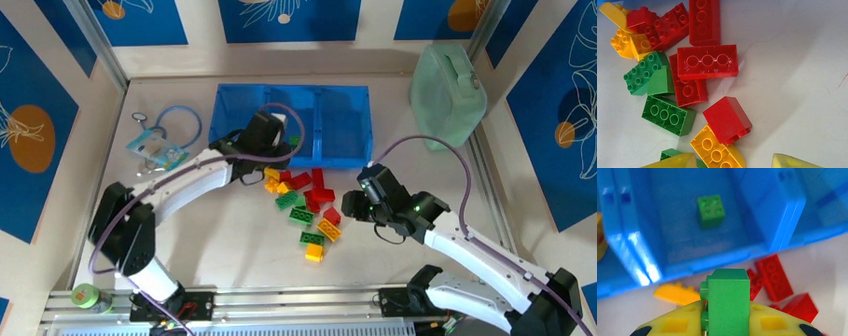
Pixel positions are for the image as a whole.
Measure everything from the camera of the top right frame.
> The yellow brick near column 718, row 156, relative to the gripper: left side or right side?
left
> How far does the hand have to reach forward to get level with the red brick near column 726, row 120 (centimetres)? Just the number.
9.0
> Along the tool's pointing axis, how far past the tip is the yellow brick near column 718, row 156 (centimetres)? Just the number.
8.4
